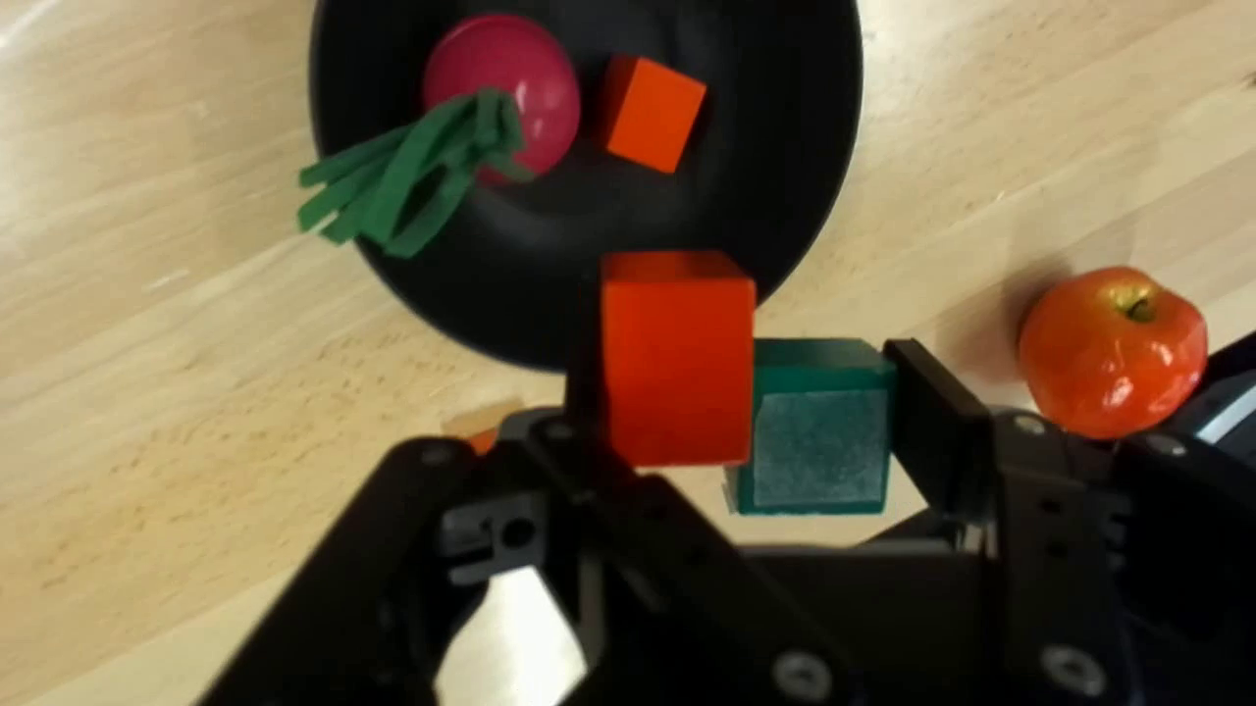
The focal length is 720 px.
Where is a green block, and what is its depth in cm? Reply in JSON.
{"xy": [817, 469], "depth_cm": 14.9}
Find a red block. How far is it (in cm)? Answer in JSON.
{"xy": [678, 295], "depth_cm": 13.0}
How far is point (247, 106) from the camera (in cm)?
24.8
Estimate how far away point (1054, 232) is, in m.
0.371
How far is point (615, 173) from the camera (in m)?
0.286
